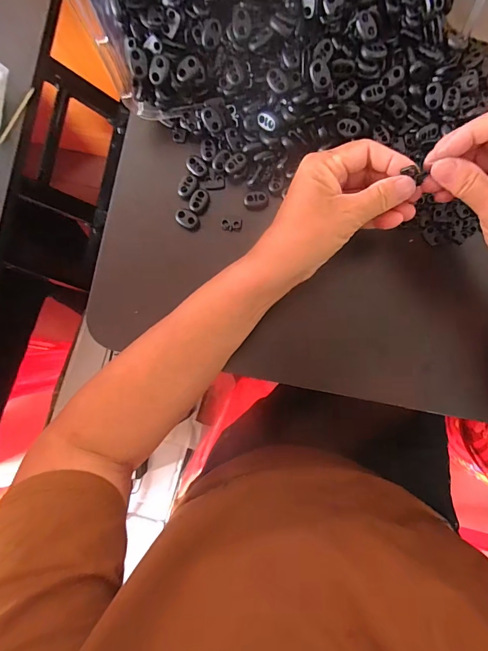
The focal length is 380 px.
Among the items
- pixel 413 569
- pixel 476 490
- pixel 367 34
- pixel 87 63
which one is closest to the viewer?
pixel 413 569

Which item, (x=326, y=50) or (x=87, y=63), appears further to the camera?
(x=87, y=63)

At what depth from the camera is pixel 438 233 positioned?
330mm

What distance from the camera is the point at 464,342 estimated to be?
0.329 metres

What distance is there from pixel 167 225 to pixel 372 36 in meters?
0.227

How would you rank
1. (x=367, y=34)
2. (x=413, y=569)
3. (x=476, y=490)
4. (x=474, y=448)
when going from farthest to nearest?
(x=476, y=490) > (x=474, y=448) > (x=367, y=34) > (x=413, y=569)

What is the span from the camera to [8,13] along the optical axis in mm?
384

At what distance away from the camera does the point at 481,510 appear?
3.146 ft

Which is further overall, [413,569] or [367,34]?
[367,34]

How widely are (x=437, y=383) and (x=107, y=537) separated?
0.299m

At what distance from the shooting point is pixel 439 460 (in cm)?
46.5

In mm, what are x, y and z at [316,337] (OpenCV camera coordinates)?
(77, 14, 383)

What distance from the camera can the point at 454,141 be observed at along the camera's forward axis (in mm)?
244

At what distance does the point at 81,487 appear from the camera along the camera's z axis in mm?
260

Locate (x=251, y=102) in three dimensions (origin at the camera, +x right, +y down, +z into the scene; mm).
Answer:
(8, -192, 335)

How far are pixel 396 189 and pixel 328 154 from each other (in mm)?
55

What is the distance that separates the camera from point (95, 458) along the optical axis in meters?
0.285

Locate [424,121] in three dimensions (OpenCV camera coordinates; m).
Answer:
(0.162, -0.180, 0.328)

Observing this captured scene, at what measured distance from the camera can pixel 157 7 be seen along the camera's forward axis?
12.00 inches

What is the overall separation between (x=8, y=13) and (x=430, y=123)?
40.2cm

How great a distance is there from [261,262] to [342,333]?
0.155m

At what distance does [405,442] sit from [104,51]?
52.3 centimetres
